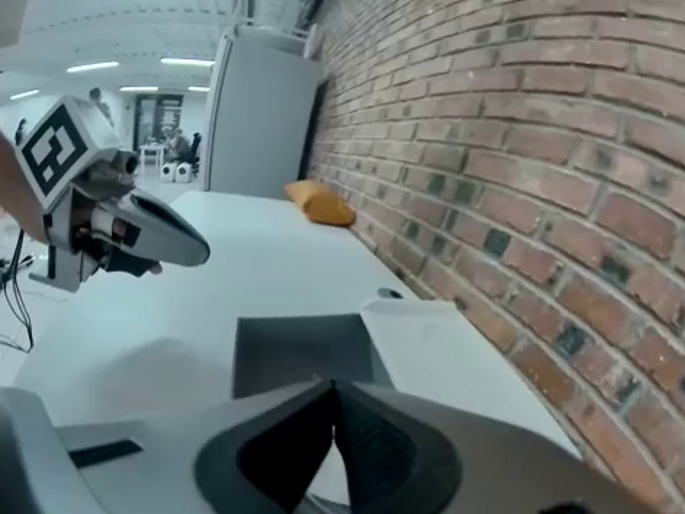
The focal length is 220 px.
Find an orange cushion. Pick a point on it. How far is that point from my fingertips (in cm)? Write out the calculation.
Where the fingertips would meet: at (322, 375), depth ≈ 10.7 cm
Orange cushion: at (321, 202), depth ≈ 68.5 cm
Forward = object depth - fingertip depth = 68.5 - 10.7 = 57.8 cm
Right of the fingertips ≈ -4.0 cm
Down from the fingertips ≈ -27.9 cm
Total distance = √(forward² + right² + down²) = √(57.8² + (-4.0)² + (-27.9)²) = 64.3 cm
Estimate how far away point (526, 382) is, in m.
0.248
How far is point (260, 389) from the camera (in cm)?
18.7
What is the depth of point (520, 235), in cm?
27.5
